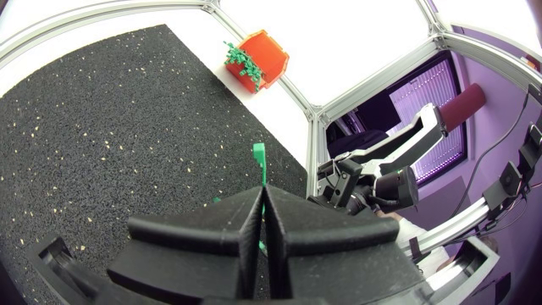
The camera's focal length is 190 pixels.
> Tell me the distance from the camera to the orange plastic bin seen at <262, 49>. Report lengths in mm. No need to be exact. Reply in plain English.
Around 636 millimetres.
